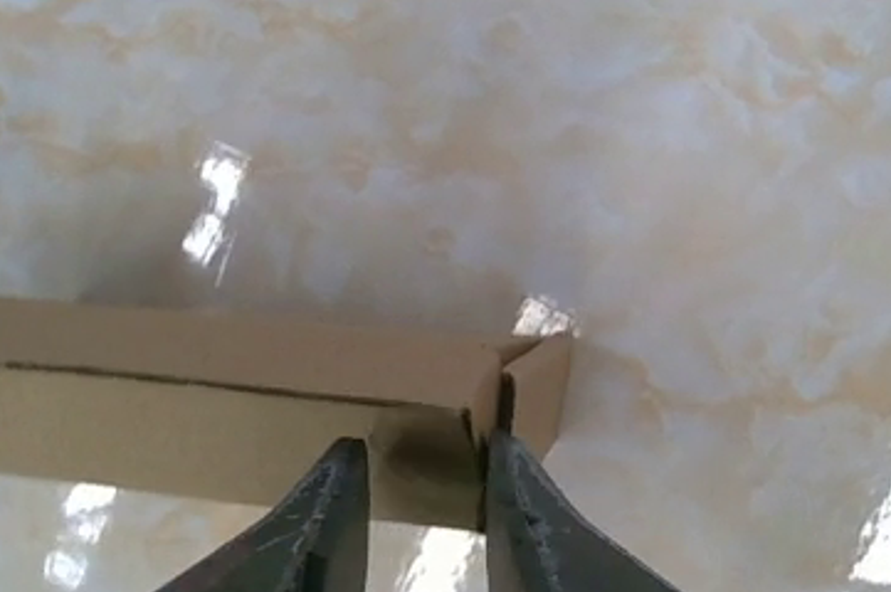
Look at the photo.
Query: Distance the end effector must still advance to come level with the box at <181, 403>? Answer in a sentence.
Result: Along the gripper's pointing direction, the box at <181, 403> lies ahead of the fingertips by 1.1 cm.
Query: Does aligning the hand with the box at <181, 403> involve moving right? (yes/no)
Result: No
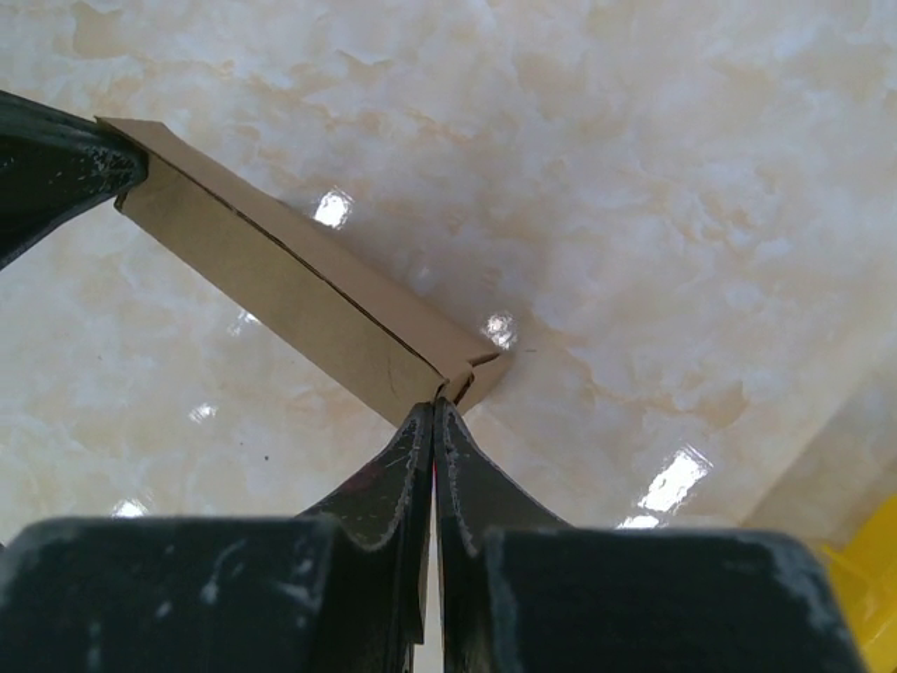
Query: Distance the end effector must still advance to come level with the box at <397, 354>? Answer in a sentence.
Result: Along the gripper's pointing direction, the box at <397, 354> lies ahead of the fingertips by 1.6 cm.
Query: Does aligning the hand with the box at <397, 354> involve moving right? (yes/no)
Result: No
